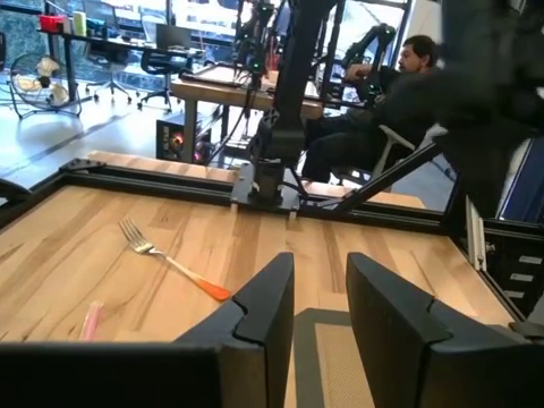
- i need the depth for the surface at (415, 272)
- roughly 57.1 cm
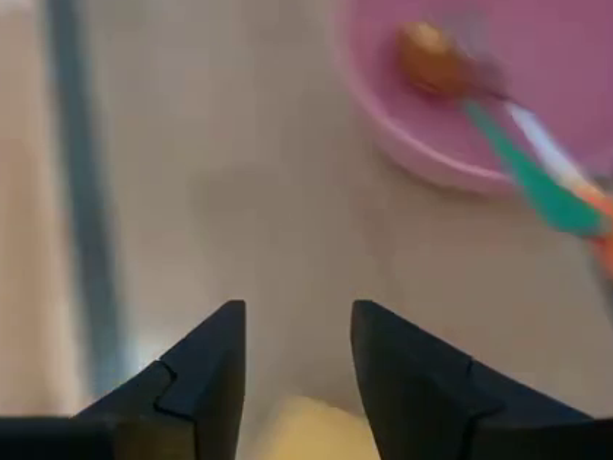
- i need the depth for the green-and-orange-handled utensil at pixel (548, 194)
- roughly 17.5 cm
